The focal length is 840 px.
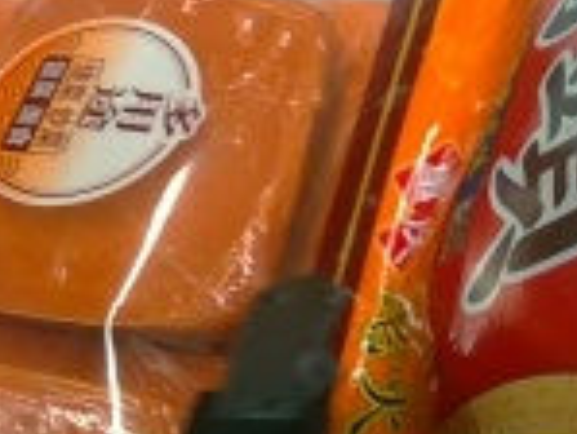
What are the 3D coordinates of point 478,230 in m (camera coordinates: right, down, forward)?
(0.025, 0.002, 0.109)

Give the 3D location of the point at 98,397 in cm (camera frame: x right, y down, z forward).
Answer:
(-2.4, 2.3, 10.8)

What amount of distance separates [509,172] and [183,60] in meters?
0.060

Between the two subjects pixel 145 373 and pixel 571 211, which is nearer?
pixel 571 211

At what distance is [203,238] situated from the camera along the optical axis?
0.382 feet

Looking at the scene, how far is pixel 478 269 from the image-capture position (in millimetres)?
106

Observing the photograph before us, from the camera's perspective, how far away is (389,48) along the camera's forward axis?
13.3 centimetres

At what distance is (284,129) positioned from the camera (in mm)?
124

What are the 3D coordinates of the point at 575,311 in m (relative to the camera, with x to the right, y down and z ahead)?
(0.025, 0.008, 0.071)

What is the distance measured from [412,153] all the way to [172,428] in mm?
53

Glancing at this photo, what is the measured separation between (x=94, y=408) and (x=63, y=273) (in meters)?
0.020

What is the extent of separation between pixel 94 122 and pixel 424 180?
0.049m

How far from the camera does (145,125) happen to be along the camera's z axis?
0.413ft

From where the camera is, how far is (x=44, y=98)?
13.3cm

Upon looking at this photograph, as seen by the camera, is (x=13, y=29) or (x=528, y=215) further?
(x=13, y=29)

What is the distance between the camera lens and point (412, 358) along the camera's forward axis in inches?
4.34

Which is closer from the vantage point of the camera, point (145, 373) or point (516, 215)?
point (516, 215)

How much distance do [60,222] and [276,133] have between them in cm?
3.3

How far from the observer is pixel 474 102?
0.127 metres

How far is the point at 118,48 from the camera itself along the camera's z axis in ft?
0.442

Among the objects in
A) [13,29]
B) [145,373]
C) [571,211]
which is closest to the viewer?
[571,211]

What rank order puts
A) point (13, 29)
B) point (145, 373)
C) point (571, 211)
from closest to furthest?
point (571, 211) < point (145, 373) < point (13, 29)
